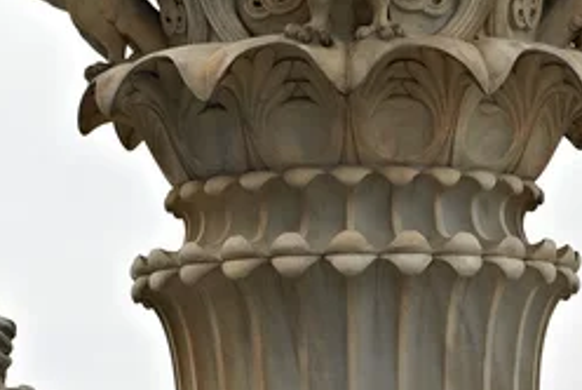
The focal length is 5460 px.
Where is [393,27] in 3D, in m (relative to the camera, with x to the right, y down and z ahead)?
(0.36, -0.58, 19.02)

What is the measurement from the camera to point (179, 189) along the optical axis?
19727 mm

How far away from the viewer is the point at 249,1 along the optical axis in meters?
19.2

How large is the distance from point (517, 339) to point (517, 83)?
915 mm

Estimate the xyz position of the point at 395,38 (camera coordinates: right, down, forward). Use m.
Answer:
(0.36, -0.54, 19.04)

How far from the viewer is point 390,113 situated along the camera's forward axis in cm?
1925

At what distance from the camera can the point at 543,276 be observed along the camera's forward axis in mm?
19544

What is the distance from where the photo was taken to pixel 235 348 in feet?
63.8

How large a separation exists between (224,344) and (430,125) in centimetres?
108

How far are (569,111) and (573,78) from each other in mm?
262

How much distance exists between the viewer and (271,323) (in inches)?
761

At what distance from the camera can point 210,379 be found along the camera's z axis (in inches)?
770

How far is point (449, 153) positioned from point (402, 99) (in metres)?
0.27

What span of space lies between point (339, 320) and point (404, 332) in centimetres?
24

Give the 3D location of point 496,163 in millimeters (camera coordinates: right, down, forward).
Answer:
(733, -113, 19478)

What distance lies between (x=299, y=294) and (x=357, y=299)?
21 cm

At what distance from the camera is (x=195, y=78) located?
19.1 meters

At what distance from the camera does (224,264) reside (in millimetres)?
19354
